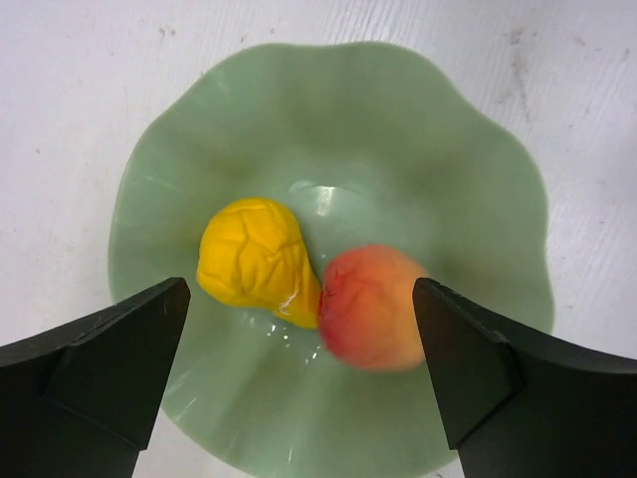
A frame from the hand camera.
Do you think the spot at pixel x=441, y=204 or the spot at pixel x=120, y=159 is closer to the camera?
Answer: the spot at pixel x=441, y=204
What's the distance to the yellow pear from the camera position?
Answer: approximately 19.9 centimetres
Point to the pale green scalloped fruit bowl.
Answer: x=328, y=119
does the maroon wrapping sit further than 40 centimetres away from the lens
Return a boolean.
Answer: can't see any maroon wrapping
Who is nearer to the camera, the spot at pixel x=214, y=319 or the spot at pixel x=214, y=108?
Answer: the spot at pixel x=214, y=108
